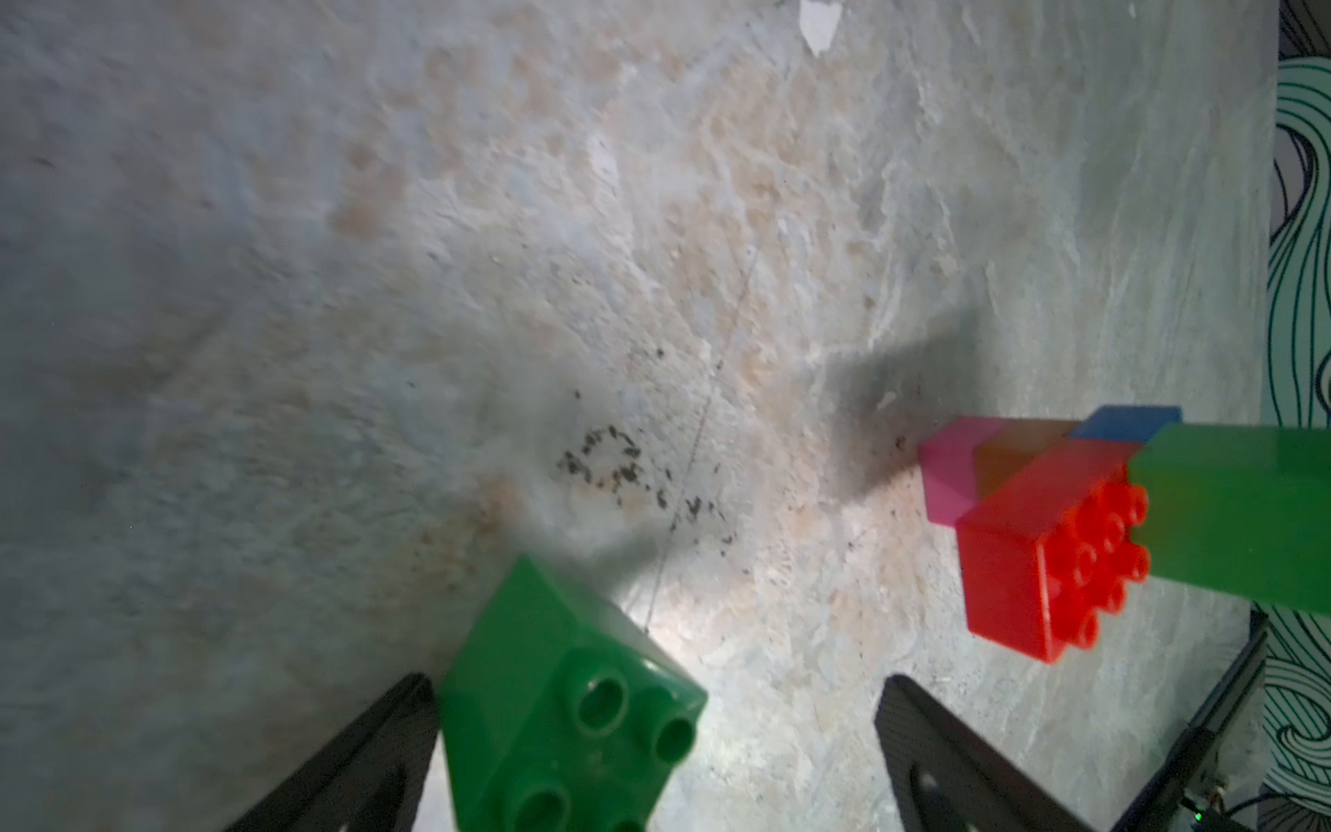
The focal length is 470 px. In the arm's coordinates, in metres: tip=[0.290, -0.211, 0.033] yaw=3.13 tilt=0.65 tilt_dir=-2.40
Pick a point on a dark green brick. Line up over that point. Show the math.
Dark green brick: pixel (561, 720)
Spot straight below the gripper: (657, 688)
Gap right in the picture ≈ -0.024 m
Gap up in the picture ≈ 0.007 m, after correcting for the viewing angle (in raw pixels, the point is below the landing spot)
Picture right, in the arm's axes = (cos(yaw), sin(yaw)) = (cos(3.13), sin(3.13)) = (-1.000, 0.012)
Picture up, in the arm's axes = (-sin(yaw), cos(yaw)) = (-0.012, -1.000)
Move = gap right × picture right + gap up × picture up = -0.024 × (-1.000, 0.012) + 0.007 × (-0.012, -1.000) = (0.024, -0.007) m
Goal = tip + move = (0.290, -0.211) + (0.024, -0.007) = (0.314, -0.218) m
Length of the move = √(0.024² + (-0.007)²) = 0.025 m
Lined up before the move (within 0.02 m)? 0.025 ≥ 0.02, so no
